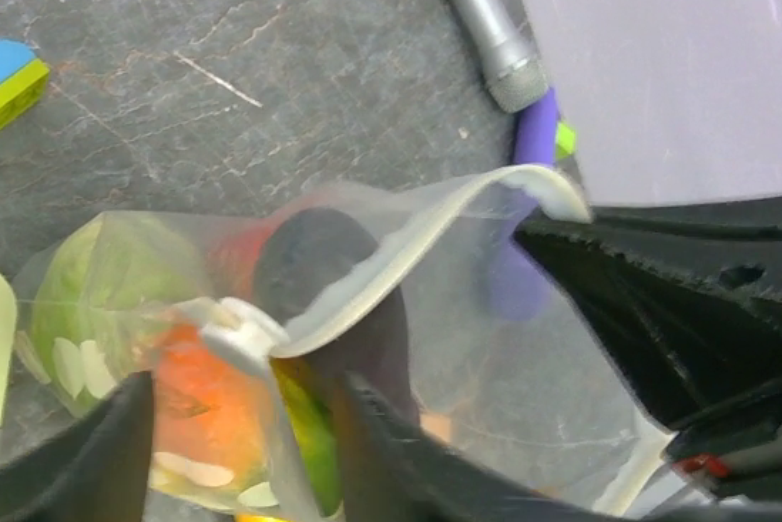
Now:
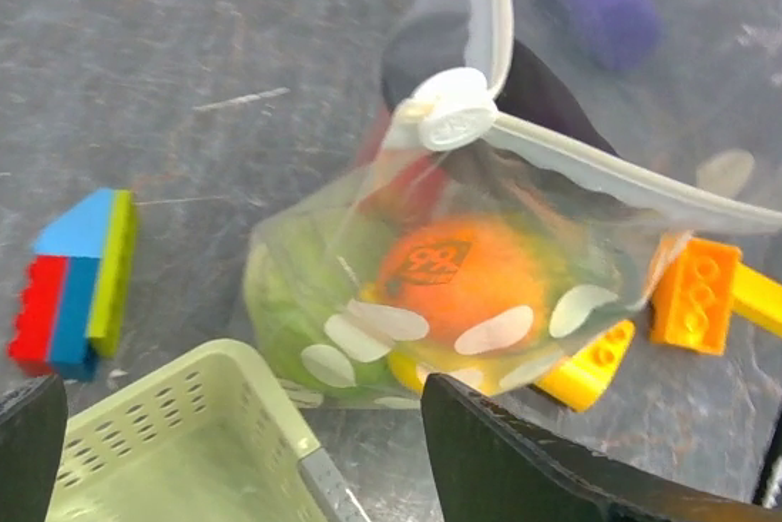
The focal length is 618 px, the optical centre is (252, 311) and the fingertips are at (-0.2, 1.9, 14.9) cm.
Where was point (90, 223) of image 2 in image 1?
out of view
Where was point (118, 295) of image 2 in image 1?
out of view
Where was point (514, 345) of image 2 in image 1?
[203, 486]
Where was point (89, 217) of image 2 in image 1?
out of view
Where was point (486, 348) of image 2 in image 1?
[180, 473]
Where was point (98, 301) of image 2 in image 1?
out of view
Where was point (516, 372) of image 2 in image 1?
[199, 497]
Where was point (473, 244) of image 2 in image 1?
[213, 411]
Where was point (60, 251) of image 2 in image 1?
out of view
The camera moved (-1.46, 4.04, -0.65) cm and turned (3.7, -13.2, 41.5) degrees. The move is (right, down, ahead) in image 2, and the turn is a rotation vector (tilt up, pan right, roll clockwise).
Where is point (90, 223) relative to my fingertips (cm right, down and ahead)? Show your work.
In image 1: out of view, so can't triangulate
Estimated depth ≈ 36.0 cm
Right of the camera = (x − centre x) × depth ÷ focal length = (90 − 252) × 36.0 ÷ 618 = -9.4 cm
Down from the camera = (y − centre y) × depth ÷ focal length = (223 − 311) × 36.0 ÷ 618 = -5.1 cm
Offset = (right, down, depth) − fingertips = (-9.4, -5.1, 36.0) − (-0.2, 1.9, 14.9) = (-9.2, -7.0, 21.1) cm
Would the fingertips close on that exact spot? no
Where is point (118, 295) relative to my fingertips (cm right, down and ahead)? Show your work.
In image 1: out of view, so can't triangulate
Estimated depth ≈ 35.9 cm
Right of the camera = (x − centre x) × depth ÷ focal length = (118 − 252) × 35.9 ÷ 618 = -7.8 cm
Down from the camera = (y − centre y) × depth ÷ focal length = (295 − 311) × 35.9 ÷ 618 = -0.9 cm
Offset = (right, down, depth) − fingertips = (-7.8, -0.9, 35.9) − (-0.2, 1.9, 14.9) = (-7.6, -2.8, 21.0) cm
Would the fingertips close on that exact spot? no
